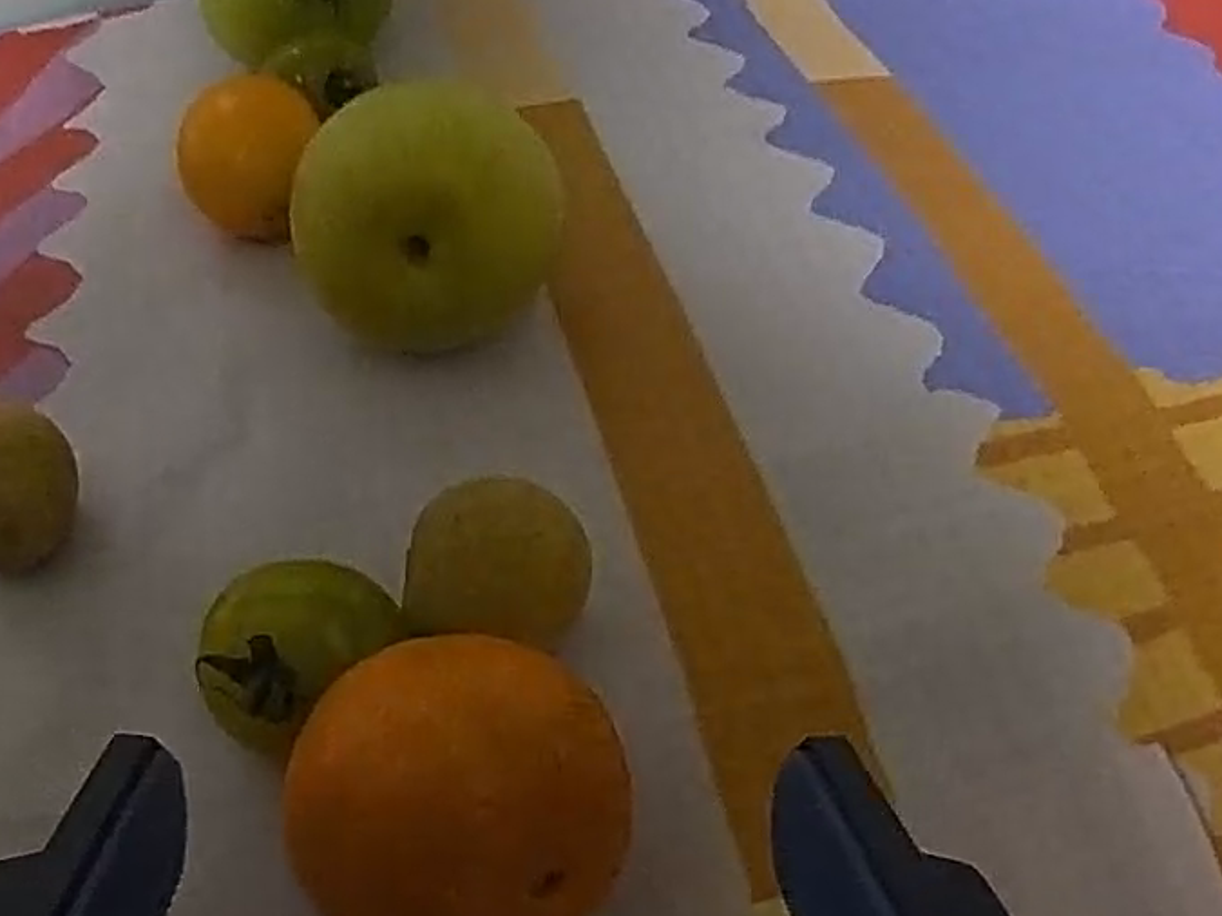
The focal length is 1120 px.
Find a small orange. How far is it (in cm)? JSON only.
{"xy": [457, 795], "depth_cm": 11.5}
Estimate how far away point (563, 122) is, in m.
0.26
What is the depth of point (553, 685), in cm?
12.3
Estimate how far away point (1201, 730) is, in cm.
14.7
